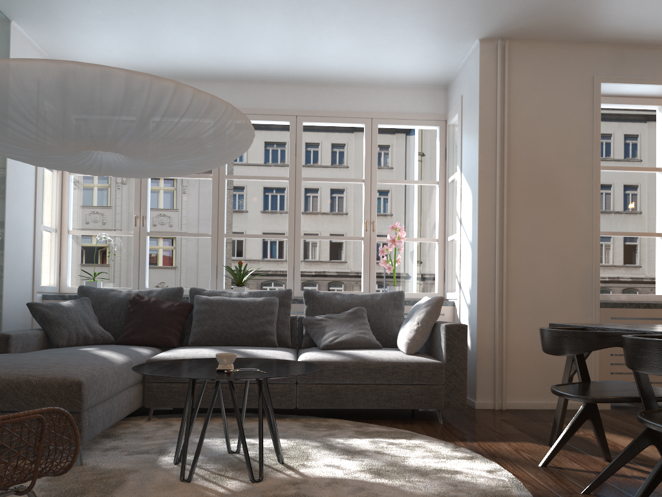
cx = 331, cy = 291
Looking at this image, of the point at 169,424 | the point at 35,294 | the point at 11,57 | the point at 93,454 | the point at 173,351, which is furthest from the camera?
the point at 35,294

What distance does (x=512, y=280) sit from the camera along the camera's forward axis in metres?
4.31

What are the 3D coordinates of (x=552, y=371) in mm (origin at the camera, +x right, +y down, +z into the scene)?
(1672, 605, 4316)

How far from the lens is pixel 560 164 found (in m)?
4.35

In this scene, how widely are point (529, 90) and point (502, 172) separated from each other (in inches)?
26.2

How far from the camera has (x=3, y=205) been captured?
4.10 meters

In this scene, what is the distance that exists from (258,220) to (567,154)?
5754cm

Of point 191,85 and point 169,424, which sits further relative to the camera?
point 191,85

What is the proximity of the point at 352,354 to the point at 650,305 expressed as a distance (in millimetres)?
2370

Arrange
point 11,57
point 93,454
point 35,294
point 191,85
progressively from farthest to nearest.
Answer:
point 191,85
point 35,294
point 11,57
point 93,454

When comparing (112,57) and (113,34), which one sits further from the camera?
(112,57)

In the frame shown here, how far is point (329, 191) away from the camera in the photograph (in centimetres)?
5951

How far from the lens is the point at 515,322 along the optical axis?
431 centimetres

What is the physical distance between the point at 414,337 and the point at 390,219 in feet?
180

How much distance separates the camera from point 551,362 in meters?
4.32

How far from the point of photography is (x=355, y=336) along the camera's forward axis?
4159mm

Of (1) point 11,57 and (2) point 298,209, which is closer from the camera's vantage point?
(1) point 11,57

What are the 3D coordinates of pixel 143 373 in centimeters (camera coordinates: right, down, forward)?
(-76, 33, 232)

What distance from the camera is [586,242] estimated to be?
14.3 feet

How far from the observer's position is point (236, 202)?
61094 millimetres

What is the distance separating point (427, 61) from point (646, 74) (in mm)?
1683

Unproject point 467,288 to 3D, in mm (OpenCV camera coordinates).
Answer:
(1086, -21, 4561)

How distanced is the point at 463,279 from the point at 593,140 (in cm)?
143
